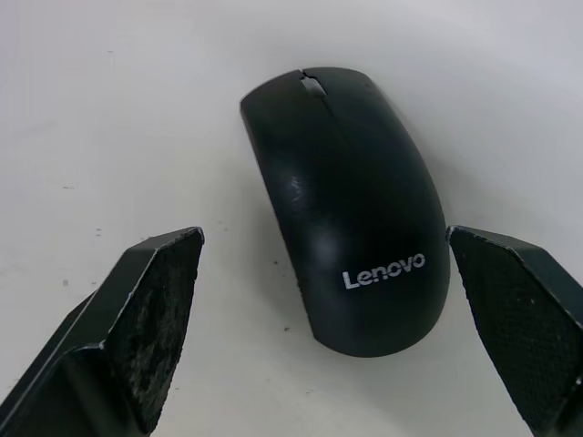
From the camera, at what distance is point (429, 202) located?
4.51 inches

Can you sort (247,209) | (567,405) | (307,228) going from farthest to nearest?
(247,209), (307,228), (567,405)

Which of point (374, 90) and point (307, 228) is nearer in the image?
point (307, 228)

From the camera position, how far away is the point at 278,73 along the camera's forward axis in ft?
0.518

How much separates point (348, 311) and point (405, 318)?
18 millimetres

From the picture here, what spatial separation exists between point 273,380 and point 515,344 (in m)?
0.070

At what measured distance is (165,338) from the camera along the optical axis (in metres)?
0.071

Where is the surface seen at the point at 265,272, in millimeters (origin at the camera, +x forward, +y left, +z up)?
(126, 10, -21)

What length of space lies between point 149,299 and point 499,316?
0.072 m

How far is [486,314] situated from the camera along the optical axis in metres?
0.082

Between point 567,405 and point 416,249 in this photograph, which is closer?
point 567,405

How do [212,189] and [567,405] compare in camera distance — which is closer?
[567,405]

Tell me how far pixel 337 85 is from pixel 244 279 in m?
0.081

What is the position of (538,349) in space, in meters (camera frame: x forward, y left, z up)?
(0.064, -0.045, -0.025)

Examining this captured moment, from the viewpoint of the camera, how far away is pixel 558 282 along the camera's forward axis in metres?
0.063

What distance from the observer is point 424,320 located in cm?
10.9

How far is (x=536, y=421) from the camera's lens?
65 millimetres

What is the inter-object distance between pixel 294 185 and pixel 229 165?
1.47 inches

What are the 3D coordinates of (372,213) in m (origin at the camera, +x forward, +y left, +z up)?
(0.108, -0.024, 0.000)

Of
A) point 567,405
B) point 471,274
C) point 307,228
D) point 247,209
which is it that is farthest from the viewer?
point 247,209

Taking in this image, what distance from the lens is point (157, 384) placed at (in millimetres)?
67

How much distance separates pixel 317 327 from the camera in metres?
0.111
